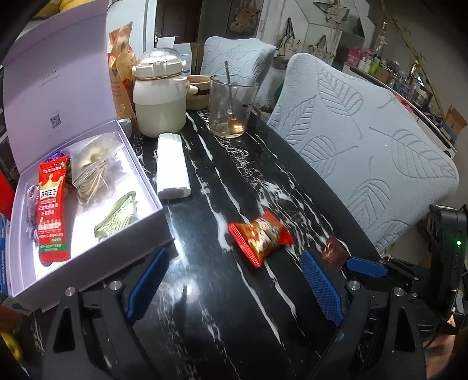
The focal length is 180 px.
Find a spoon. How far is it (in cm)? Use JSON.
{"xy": [231, 106], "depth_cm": 27.8}
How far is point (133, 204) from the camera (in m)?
0.189
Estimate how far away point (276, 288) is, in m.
0.173
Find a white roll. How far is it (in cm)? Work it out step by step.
Pixel: (172, 166)
Opposite edges: (156, 168), (186, 163)
Span in pixels = sqrt((186 - 156)**2 + (168 - 163)**2) = 30 px
Actual span ~ 4.2 cm
Distance from the camera = focal length * actual span / span in pixels = 180 * 4.2 / 30 = 25.2 cm
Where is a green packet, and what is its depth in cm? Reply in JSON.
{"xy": [117, 217], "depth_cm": 17.2}
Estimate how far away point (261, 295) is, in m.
0.166
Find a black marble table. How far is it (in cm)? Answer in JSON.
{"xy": [205, 292], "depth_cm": 16.1}
